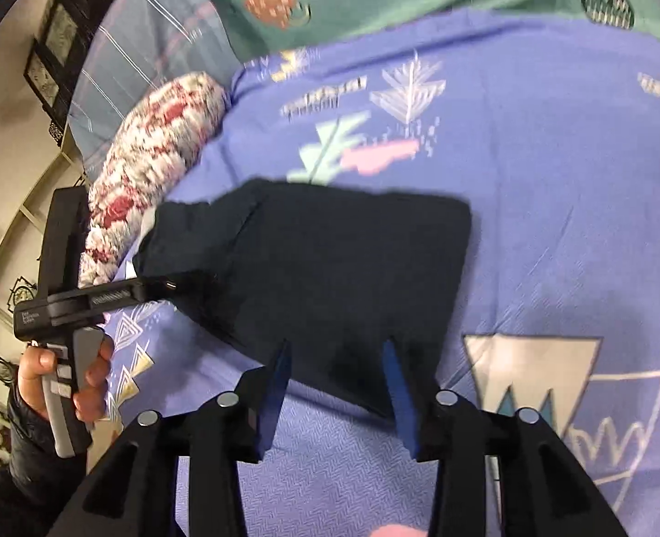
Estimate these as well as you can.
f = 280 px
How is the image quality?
The scene is evenly lit and mostly clear, though a little soft in detail.
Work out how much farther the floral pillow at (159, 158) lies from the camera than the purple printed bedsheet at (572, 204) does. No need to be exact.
37 centimeters
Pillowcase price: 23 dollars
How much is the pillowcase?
The pillowcase costs 23 dollars.
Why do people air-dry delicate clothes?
Air-drying helps keep delicate clothes from shrinking or being damaged by heat.
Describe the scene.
A dark piece of fabric, possibly a folded garment, lies on a purple printed sheet. Black gripper jaws reach in from the bottom, and a hand at the left holds a black and grey device. A floral ruffled item and other patterned fabrics are near the top left.
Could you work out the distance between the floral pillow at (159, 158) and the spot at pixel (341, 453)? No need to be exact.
65 centimeters
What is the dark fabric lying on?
The dark fabric is lying on a purple printed sheet.
